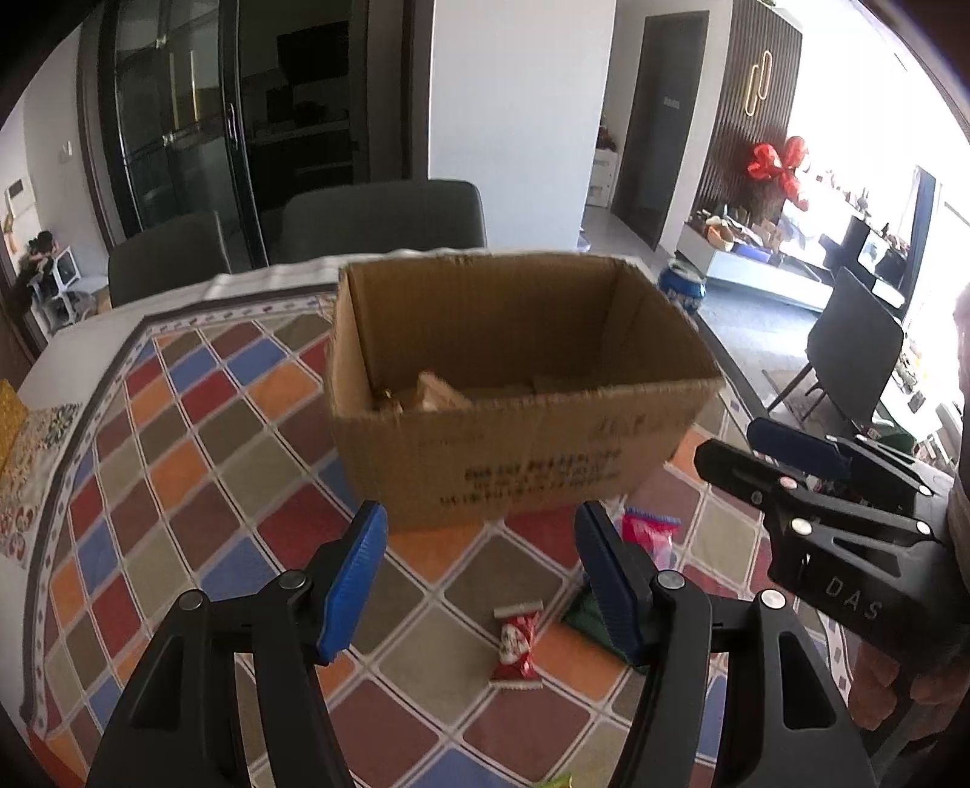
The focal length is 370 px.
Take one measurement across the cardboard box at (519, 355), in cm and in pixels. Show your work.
Actual size ~ 19.4 cm
Edge pixels: (506, 255), (541, 508)
Size in the image = sqrt((541 - 506)**2 + (508 - 255)**2) = 255 px
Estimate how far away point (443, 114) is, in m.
0.934
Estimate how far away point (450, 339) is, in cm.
31.4
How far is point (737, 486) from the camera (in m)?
0.111
